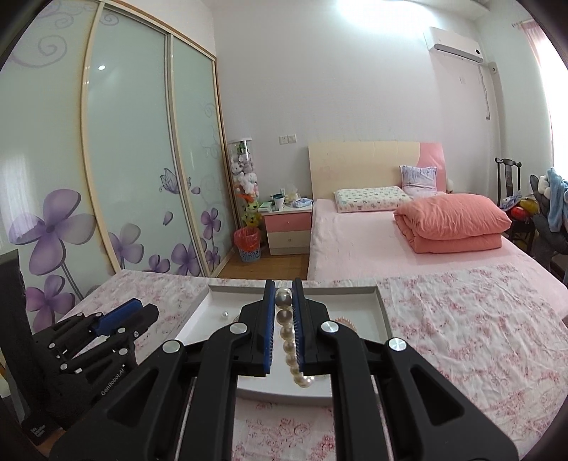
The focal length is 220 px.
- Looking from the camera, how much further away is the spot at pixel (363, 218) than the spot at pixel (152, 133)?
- 388 mm
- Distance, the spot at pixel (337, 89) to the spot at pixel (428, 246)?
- 1713 mm
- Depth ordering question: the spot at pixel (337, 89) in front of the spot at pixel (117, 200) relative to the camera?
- no
